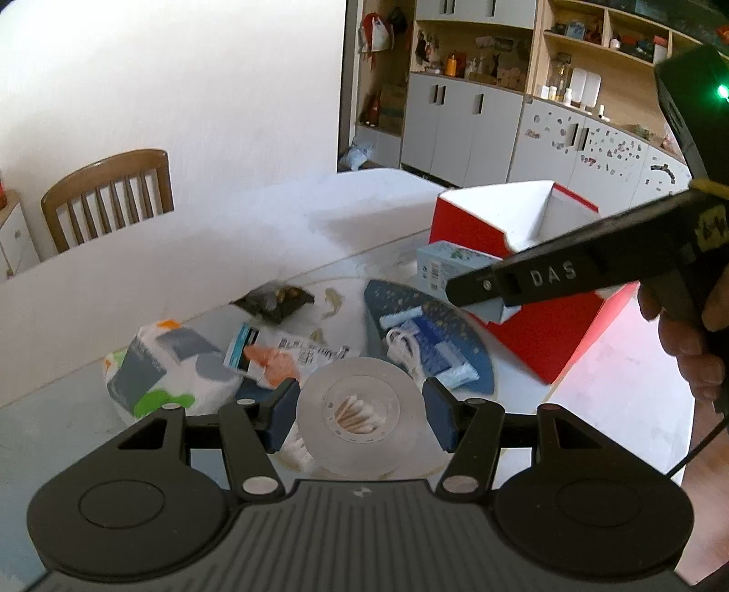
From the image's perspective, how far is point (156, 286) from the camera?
367 mm

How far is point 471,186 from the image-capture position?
221.6cm

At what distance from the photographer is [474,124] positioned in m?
1.979

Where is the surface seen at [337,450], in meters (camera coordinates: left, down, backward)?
(0.009, 0.058, -0.130)

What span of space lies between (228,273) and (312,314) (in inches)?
5.12

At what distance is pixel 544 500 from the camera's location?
50mm

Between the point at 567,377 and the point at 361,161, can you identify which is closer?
the point at 567,377

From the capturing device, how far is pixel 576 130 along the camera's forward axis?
145.7 centimetres

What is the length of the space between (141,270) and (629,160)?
2.064 metres

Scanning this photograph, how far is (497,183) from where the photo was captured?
203.2 centimetres

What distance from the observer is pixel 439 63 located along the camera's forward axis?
2142 mm

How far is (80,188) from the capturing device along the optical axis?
730 millimetres

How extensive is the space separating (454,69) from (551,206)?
228.9cm

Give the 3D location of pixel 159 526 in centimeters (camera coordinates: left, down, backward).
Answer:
(3.5, 3.8, -4.3)

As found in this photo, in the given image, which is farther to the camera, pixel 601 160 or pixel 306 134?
pixel 601 160

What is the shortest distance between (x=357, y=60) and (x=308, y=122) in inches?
77.12

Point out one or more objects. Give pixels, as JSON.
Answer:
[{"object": "round clear plastic cotton-swab tub", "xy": [358, 412]}]

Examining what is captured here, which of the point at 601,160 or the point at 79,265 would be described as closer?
the point at 79,265
